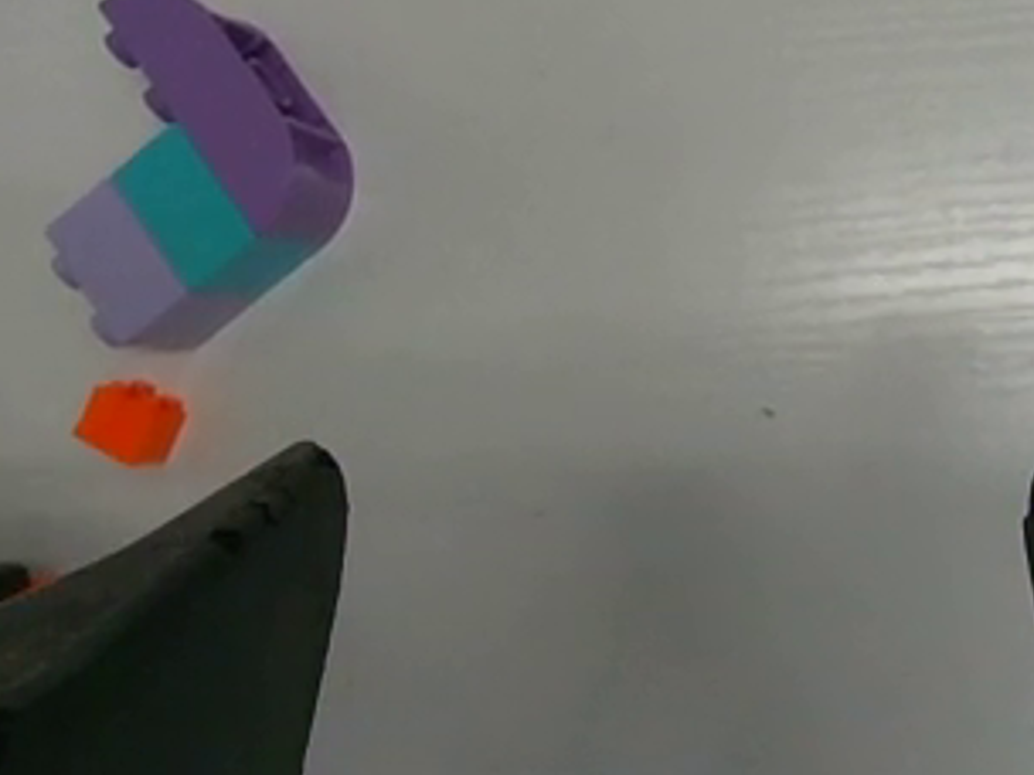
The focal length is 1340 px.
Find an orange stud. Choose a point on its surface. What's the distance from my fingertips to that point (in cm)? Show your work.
Where the fingertips would meet: pixel (682, 477), depth ~ 14.9 cm
Orange stud: pixel (127, 419), depth ~ 29.6 cm
Forward = object depth - fingertip depth = 29.6 - 14.9 = 14.7 cm
Right of the fingertips ~ -12.6 cm
Down from the fingertips ~ 1.1 cm
Distance = sqrt(forward**2 + right**2 + down**2) = sqrt(14.7**2 + (-12.6)**2 + 1.1**2) = 19.4 cm
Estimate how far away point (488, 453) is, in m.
0.298
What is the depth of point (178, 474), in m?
0.308
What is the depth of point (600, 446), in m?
0.294
